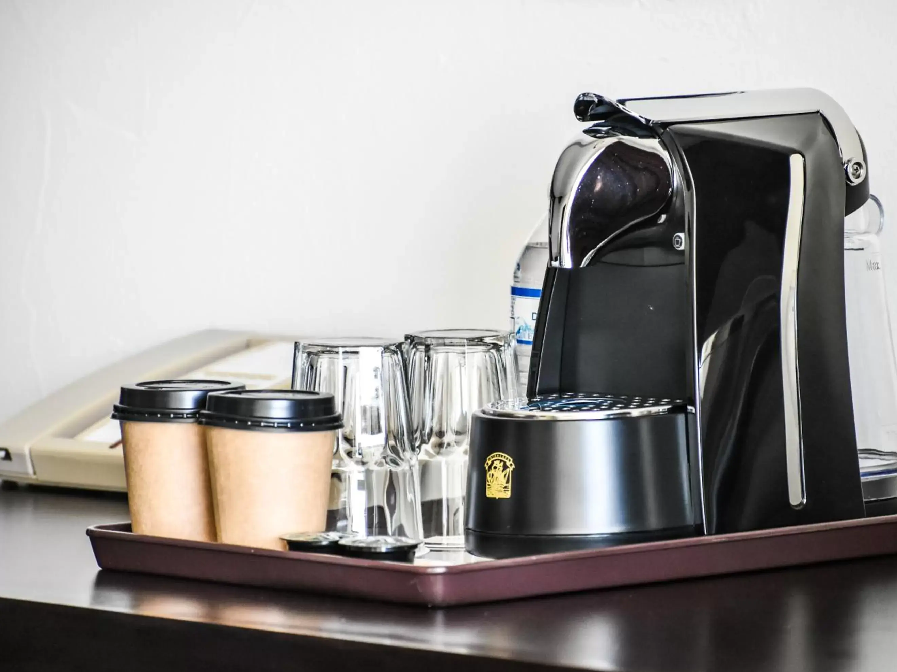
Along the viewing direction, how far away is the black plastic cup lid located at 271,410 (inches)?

40.2 in

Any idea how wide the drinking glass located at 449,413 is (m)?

0.066 m

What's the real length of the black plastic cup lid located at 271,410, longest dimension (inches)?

3.0 in

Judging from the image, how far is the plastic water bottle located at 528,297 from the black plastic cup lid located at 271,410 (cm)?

27.1 cm

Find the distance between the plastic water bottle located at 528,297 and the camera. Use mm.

1237 mm

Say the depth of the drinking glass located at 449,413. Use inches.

45.2 in

